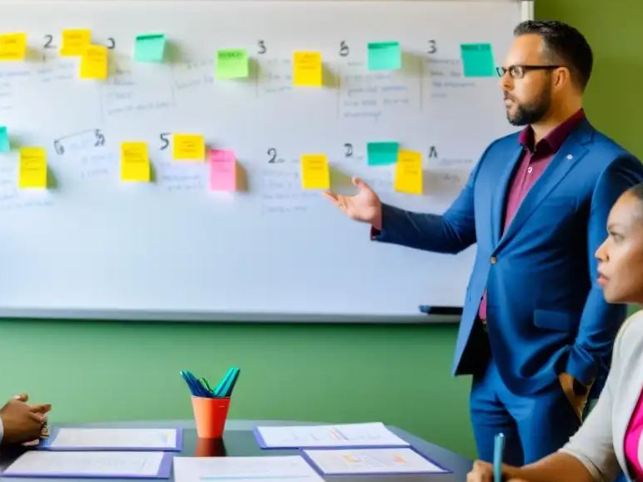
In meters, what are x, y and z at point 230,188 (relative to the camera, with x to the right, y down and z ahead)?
(-0.31, -0.18, 2.78)

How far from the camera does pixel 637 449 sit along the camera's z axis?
1303 millimetres

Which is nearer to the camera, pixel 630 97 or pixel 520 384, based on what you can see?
pixel 520 384

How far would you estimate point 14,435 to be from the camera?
153 cm

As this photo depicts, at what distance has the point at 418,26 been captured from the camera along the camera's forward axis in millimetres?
2818

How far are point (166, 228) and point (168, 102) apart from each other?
1.44 ft

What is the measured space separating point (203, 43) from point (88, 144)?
0.53 meters

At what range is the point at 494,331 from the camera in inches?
80.1

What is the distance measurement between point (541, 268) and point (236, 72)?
1292mm

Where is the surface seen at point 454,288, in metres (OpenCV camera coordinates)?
(0.46, 0.16, 2.82)

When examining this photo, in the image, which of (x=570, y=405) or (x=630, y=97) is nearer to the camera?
(x=570, y=405)

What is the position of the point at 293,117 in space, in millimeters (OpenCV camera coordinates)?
(-98, -426, 2799)

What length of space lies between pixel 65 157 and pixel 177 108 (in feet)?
1.38

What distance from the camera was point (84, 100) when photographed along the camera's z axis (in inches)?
110

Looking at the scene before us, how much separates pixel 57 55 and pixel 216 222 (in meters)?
0.80

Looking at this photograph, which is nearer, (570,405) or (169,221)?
(570,405)

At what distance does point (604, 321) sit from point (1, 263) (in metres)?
1.96

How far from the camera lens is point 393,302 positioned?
2802mm

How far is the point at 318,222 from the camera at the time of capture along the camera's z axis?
2.79 m

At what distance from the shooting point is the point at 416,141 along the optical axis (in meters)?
2.82

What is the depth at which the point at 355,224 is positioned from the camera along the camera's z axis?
110 inches
